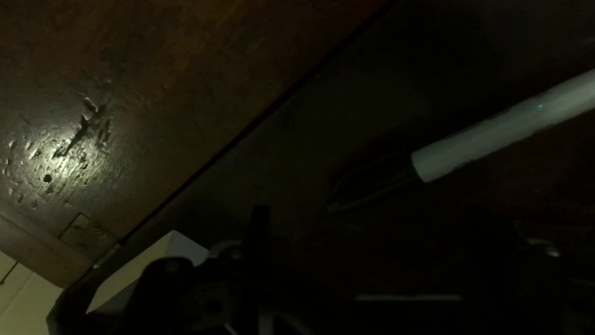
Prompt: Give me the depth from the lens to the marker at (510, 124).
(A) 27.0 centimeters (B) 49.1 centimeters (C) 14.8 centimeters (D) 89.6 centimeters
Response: (C) 14.8 centimeters

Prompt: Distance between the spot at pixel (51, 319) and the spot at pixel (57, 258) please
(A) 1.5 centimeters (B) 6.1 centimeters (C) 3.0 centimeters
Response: (B) 6.1 centimeters

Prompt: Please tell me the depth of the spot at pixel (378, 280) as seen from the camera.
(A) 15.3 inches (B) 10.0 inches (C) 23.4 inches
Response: (B) 10.0 inches

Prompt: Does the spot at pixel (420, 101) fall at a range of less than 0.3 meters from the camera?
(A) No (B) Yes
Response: (B) Yes

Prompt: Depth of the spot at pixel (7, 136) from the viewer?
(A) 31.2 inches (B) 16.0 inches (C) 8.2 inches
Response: (C) 8.2 inches

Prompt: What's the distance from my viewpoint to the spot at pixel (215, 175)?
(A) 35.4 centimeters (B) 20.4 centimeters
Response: (B) 20.4 centimeters

